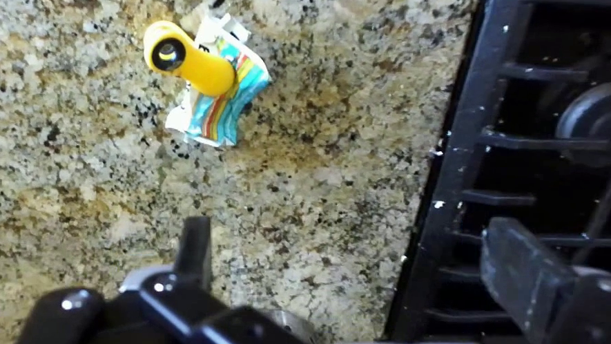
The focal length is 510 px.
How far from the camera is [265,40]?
40.7 cm

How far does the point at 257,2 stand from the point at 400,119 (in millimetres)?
161

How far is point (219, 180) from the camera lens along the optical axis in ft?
1.515

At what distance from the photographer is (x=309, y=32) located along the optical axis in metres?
0.410

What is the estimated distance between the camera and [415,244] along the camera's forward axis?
0.520 metres

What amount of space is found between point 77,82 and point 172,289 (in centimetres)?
34.2

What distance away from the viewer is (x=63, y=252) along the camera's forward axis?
473 millimetres

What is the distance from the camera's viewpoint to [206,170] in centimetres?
45.5

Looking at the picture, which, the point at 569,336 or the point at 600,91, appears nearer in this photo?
the point at 569,336

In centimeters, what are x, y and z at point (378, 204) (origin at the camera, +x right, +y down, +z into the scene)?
(7.0, 3.2, 50.1)

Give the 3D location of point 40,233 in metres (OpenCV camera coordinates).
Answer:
(-0.252, 0.058, 0.459)

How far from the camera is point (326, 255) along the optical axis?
52.2 cm

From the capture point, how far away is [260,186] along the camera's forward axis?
1.547 ft

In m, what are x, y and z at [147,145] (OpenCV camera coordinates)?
(-0.139, -0.023, 0.434)

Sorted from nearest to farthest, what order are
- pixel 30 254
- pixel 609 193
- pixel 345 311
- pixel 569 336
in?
pixel 569 336, pixel 30 254, pixel 609 193, pixel 345 311

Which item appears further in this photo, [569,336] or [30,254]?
[30,254]

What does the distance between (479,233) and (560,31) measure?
7.52 inches

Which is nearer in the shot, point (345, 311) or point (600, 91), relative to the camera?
point (600, 91)

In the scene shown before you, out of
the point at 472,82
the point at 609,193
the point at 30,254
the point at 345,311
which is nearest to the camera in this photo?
the point at 472,82

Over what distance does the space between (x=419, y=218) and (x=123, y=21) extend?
0.325 meters

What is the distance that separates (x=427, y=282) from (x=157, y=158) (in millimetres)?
300

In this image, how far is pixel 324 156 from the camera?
46.6cm

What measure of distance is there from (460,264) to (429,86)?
0.192m
